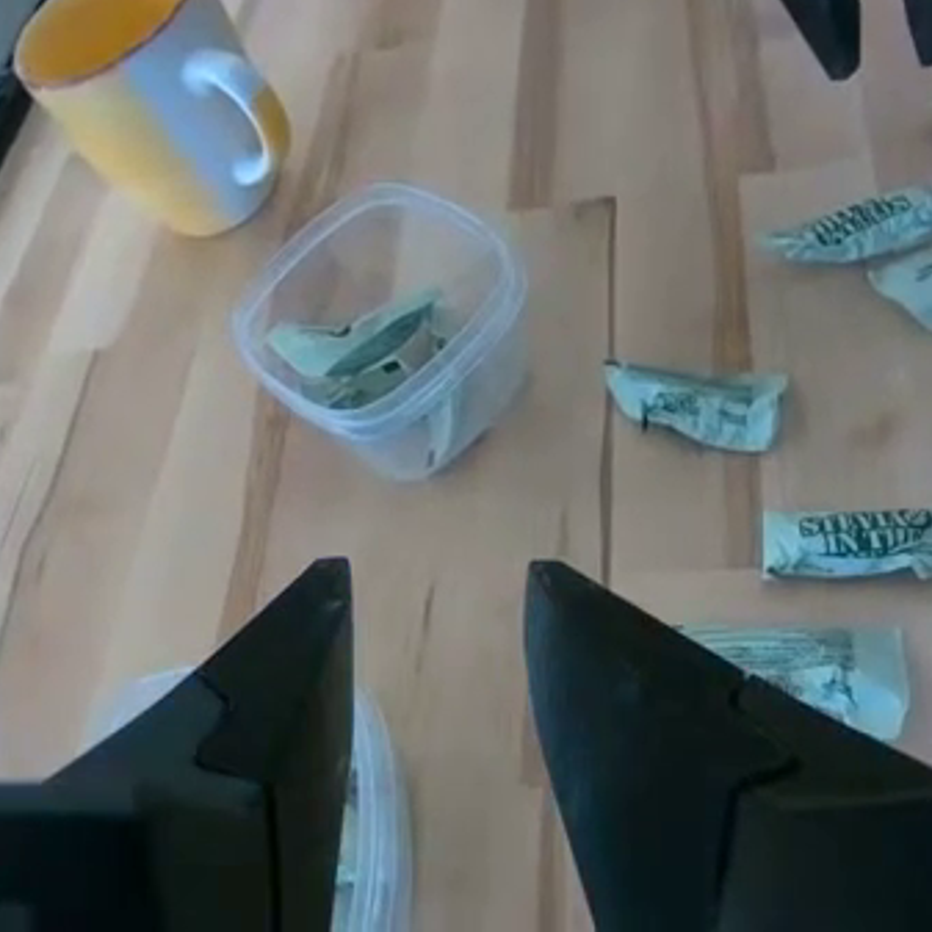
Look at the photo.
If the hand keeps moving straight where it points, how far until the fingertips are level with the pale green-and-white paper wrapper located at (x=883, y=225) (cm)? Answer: 19
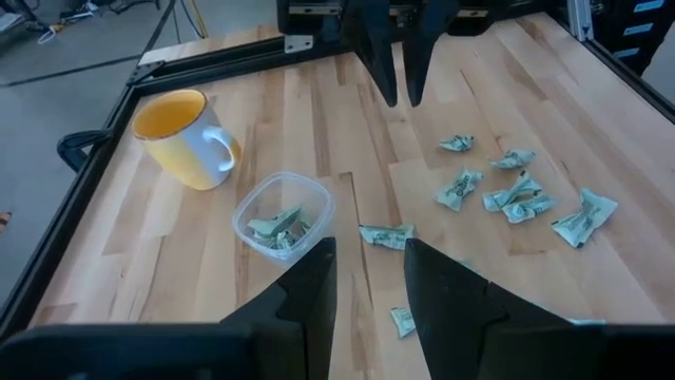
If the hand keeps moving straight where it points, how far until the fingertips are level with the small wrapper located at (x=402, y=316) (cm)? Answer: 14
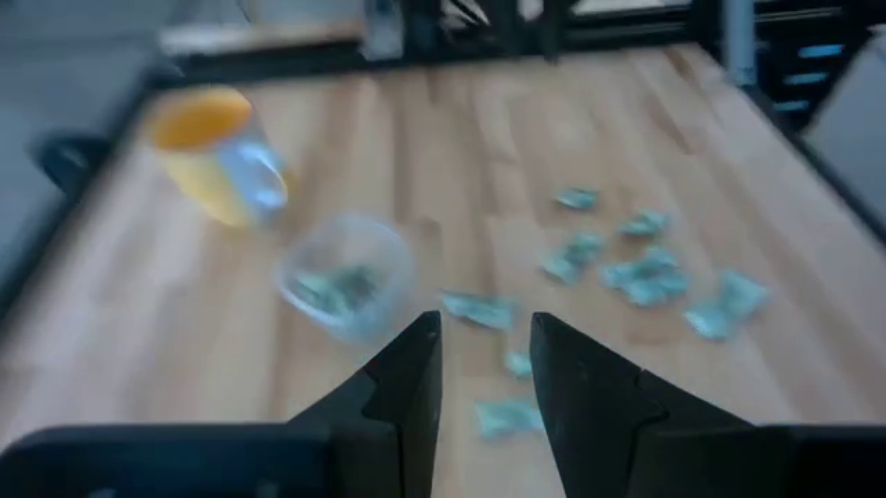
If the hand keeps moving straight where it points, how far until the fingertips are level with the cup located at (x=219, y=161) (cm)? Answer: 25
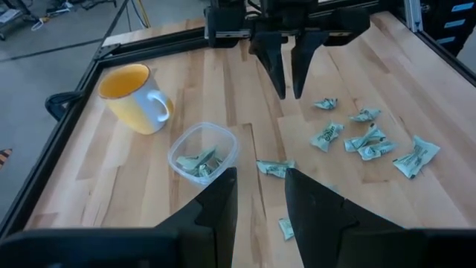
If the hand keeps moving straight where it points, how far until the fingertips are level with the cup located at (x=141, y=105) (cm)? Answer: 27
